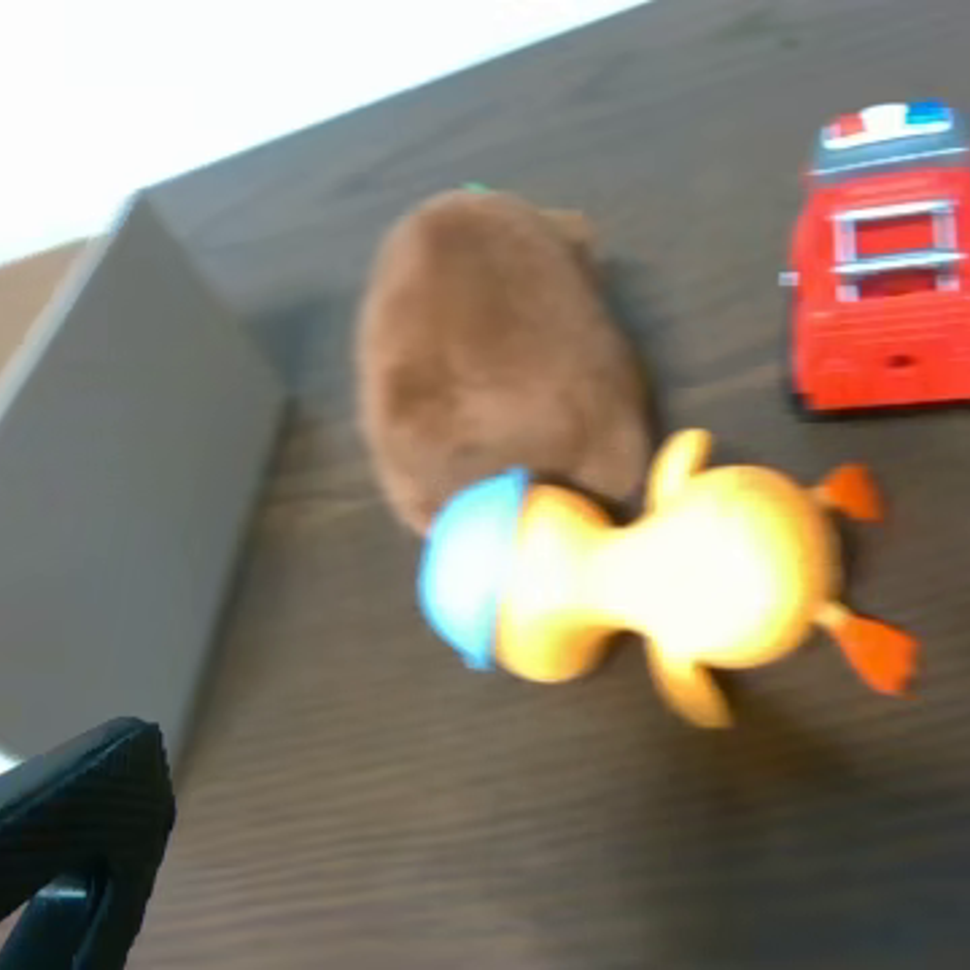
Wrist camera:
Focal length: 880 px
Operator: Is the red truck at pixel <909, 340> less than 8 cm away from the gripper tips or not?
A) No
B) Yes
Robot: A
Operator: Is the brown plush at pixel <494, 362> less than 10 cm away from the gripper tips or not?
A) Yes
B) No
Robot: B
